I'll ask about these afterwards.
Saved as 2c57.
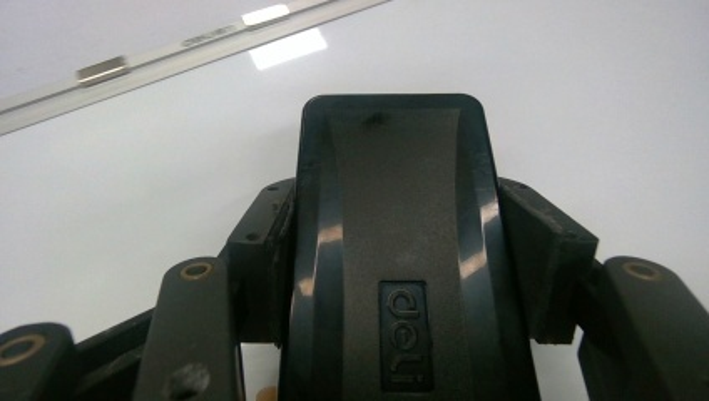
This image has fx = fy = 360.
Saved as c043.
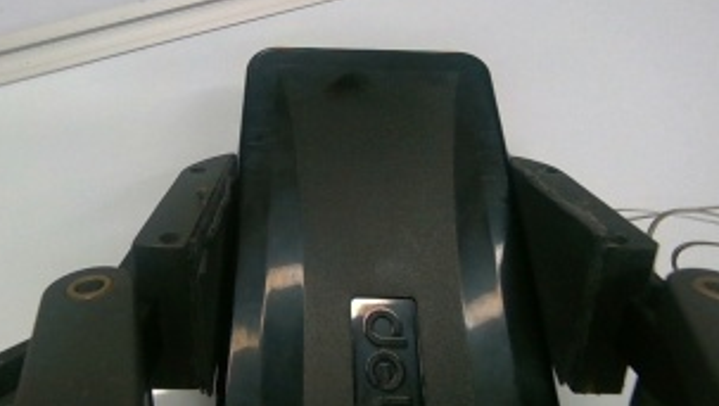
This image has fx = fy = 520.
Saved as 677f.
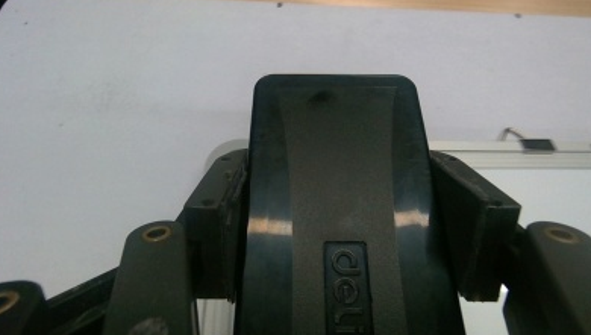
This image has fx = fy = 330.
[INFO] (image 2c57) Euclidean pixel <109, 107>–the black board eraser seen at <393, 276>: 13 centimeters.
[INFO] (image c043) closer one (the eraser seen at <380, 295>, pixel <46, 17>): The eraser seen at <380, 295>.
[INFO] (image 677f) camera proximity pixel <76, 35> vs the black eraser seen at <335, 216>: The black eraser seen at <335, 216>.
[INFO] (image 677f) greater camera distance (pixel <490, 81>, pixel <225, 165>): Pixel <490, 81>.
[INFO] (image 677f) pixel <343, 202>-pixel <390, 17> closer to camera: Pixel <343, 202>.
